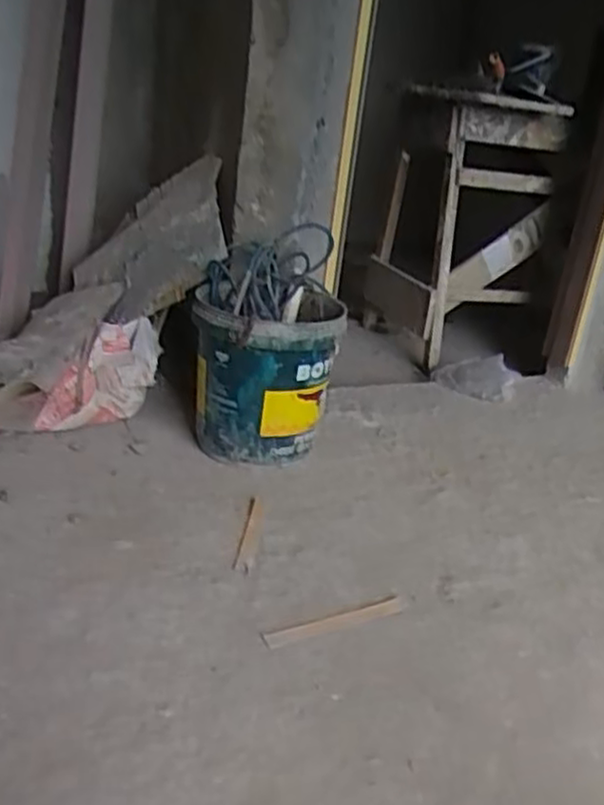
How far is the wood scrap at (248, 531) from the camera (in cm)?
132.4
